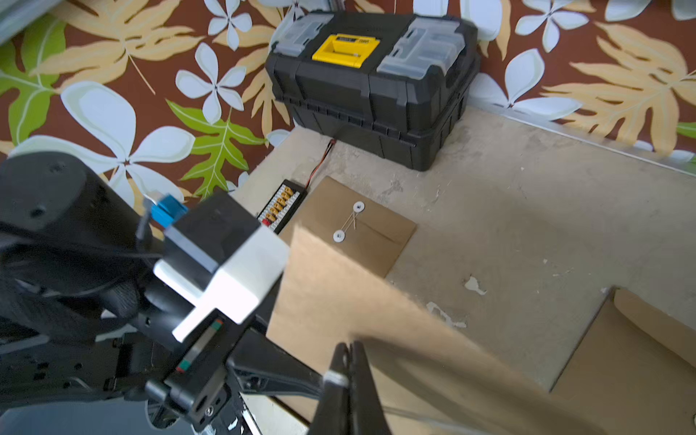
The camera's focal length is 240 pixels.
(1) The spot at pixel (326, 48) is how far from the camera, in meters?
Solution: Close to 0.474 meters.
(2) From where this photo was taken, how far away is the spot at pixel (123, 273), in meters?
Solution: The spot at pixel (123, 273) sits about 0.147 meters away.
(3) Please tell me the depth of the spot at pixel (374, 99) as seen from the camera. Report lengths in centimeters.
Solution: Roughly 40.9 centimeters.
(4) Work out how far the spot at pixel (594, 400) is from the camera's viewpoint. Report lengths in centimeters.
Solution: 29.5 centimeters from the camera.
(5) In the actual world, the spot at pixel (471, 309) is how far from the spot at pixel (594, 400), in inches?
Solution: ~6.1 inches
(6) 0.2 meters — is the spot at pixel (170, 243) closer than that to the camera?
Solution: Yep
